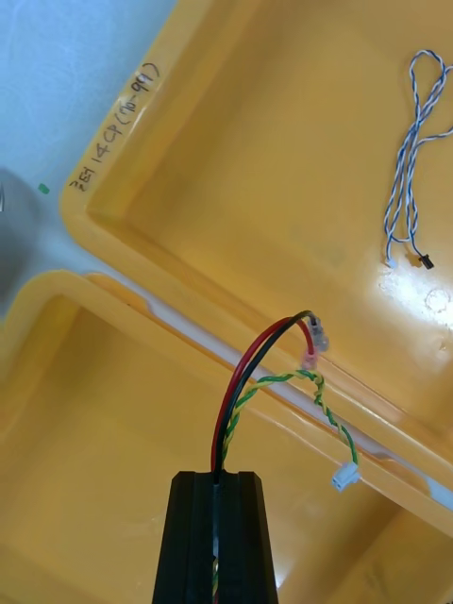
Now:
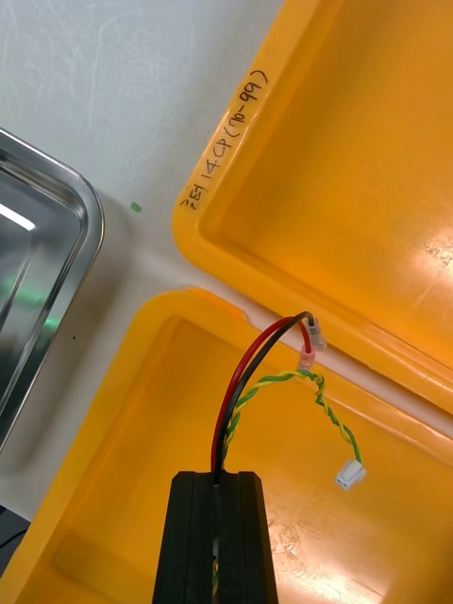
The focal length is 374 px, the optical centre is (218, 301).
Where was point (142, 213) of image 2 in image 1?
[49, 195]
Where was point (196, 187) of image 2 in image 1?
[86, 169]
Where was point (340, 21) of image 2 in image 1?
[249, 32]
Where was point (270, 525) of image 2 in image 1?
hidden
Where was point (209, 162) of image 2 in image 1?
[99, 146]
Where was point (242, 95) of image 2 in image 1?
[133, 85]
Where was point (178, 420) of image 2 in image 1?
[75, 406]
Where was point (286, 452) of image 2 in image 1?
[180, 442]
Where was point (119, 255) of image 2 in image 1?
[23, 235]
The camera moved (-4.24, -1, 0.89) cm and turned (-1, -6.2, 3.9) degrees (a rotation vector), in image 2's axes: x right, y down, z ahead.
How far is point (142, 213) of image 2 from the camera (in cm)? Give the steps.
Same point in image 1: (49, 195)
Lens distortion: small
Corrected for the turn = (49, 195) rotated by (1, 6.2, -3.9) degrees = (88, 203)
Disparity in x = 88 - 142 = -54 px
Pixels from centre = 88 - 218 = -130 px
Depth = (focal length * move right - pixels from centre * move ahead) / disparity = (374 * (-4.24) - (-130) * 0.89) / (-54) = (-1585.76 - (-115.7)) / (-54) = -1470.06 / (-54) = 27.2 cm
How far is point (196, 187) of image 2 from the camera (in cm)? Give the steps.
Same point in image 1: (86, 169)
Lens distortion: small
Corrected for the turn = (86, 169) rotated by (1, 6.2, -3.9) degrees = (121, 174)
Disparity in x = 121 - 196 = -75 px
Pixels from centre = 121 - 218 = -97 px
Depth = (focal length * move right - pixels from centre * move ahead) / disparity = (374 * (-4.24) - (-97) * 0.89) / (-75) = (-1585.76 - (-86.33)) / (-75) = -1499.43 / (-75) = 20.0 cm
